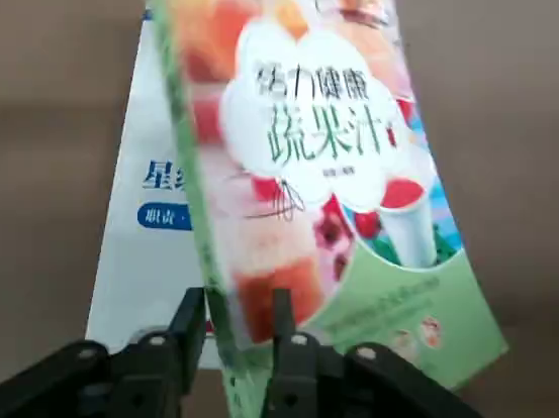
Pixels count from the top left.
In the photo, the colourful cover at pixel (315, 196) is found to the right of the gripper.
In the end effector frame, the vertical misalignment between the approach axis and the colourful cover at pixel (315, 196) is 1.5 inches up.
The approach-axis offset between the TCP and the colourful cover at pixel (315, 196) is 1.7 inches.
